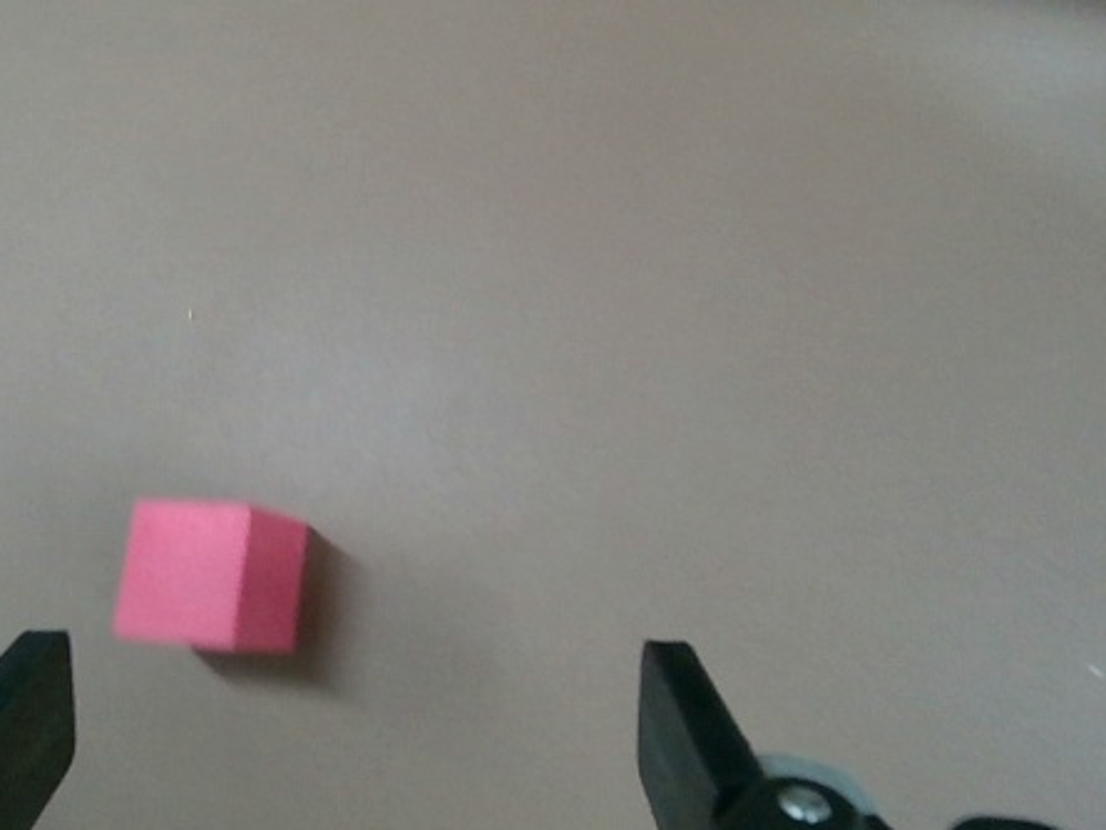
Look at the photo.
the pink cube - width ... 7.8 cm.
